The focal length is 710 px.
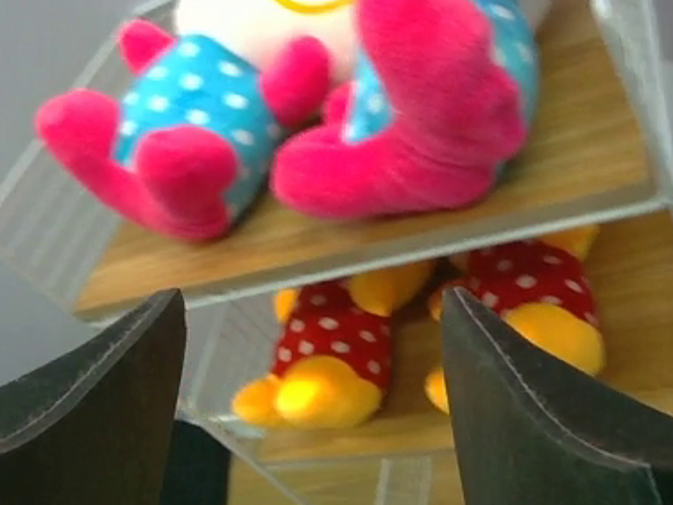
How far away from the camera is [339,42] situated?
31.5 cm

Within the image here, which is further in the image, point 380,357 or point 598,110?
point 380,357

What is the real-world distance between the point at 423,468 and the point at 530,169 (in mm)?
494

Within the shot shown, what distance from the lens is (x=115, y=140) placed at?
0.33 metres

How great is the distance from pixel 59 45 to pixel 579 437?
50.5 centimetres

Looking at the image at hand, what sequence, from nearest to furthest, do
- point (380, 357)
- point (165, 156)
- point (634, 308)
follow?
point (165, 156) → point (634, 308) → point (380, 357)

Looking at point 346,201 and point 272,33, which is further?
point 272,33

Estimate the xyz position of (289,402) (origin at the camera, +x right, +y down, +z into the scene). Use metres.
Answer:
(-0.026, 0.082, 0.391)

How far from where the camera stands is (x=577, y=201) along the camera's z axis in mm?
244

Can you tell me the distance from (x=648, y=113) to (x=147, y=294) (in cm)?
24.0

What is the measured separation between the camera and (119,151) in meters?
0.33

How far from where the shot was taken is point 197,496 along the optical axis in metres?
0.82

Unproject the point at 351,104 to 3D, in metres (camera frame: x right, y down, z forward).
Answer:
(0.006, -0.056, 0.264)

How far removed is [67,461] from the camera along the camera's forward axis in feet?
0.28

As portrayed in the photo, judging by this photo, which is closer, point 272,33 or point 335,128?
point 335,128

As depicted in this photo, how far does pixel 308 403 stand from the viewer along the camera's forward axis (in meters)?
0.39

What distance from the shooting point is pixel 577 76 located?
28.3cm

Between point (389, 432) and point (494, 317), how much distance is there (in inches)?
12.54

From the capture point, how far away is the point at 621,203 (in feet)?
0.79

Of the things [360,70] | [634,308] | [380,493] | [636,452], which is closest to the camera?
[636,452]

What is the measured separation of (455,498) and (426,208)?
46.3 centimetres

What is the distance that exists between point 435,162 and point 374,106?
0.103 ft

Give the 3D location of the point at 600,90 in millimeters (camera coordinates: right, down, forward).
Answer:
(104, -64, 271)
